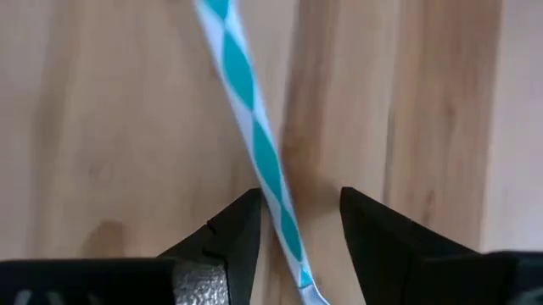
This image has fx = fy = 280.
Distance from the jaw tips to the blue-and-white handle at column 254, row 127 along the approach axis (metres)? Approximately 0.011 m.
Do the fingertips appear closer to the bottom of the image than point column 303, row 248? No.
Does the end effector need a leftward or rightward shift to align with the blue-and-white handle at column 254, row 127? Left, that's it.
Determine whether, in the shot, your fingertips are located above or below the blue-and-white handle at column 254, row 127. The fingertips appear below the blue-and-white handle at column 254, row 127 in the shot.
